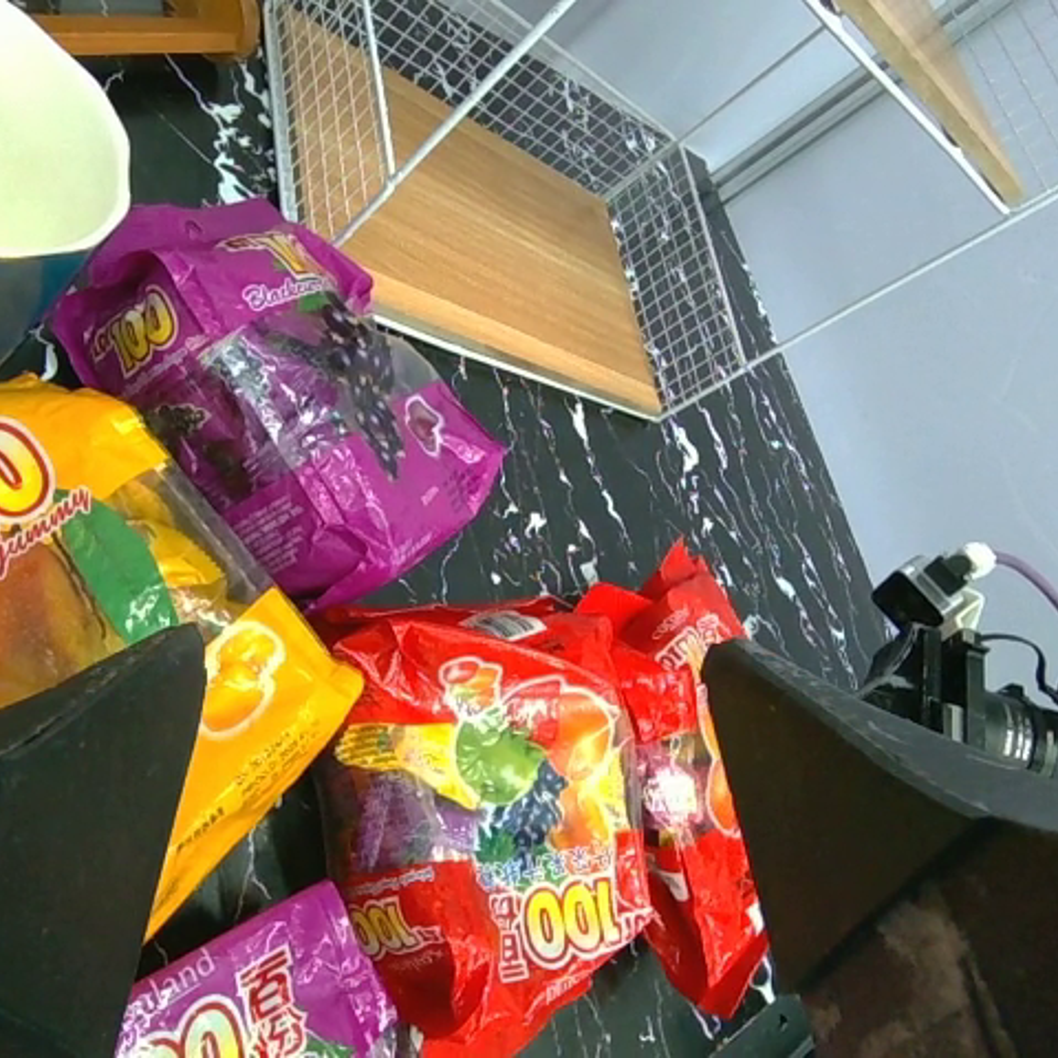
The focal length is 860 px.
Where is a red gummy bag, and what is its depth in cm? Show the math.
Location: (704, 935)
Edges: (652, 578), (740, 999)
Span in the image = √((740 - 652)² + (999 - 578)²) = 430 px
Actual span ≈ 20.4 cm
Distance = focal length · actual span / span in the image = 860 · 20.4 / 430 = 40.8 cm
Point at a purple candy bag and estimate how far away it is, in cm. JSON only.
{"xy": [283, 986], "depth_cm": 25.0}
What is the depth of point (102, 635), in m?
0.231
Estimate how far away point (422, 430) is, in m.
0.366
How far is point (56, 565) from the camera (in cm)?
23.2
